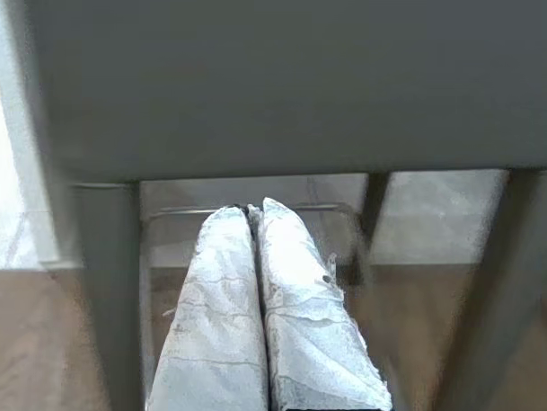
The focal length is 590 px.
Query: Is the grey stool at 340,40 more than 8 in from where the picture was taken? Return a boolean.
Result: True
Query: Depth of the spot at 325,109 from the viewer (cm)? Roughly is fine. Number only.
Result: 37
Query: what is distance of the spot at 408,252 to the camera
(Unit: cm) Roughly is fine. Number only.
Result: 119
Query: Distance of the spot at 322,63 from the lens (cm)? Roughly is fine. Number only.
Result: 35
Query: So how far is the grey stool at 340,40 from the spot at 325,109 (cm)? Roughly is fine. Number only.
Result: 4
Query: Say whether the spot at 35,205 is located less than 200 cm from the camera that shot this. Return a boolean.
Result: True
